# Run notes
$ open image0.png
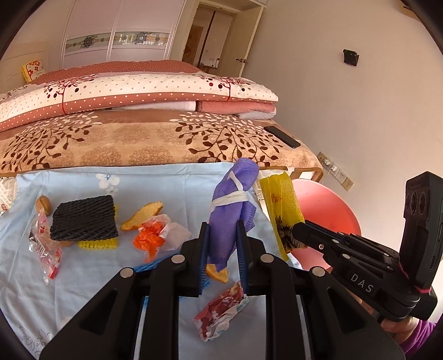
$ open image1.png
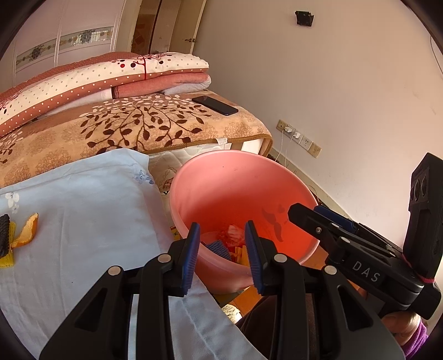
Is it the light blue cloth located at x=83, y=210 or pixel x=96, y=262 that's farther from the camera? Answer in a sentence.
The light blue cloth located at x=83, y=210 is further.

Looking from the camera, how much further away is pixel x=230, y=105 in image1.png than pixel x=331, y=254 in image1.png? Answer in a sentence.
Pixel x=230, y=105 in image1.png sits 481mm further back.

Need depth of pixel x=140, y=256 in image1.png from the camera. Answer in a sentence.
The depth is 161mm.

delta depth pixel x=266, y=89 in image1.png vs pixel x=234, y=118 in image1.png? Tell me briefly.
by 811mm

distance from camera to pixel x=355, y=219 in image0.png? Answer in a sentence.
I'd estimate 310mm.

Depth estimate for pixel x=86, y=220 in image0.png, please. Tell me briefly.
Maybe 162mm.

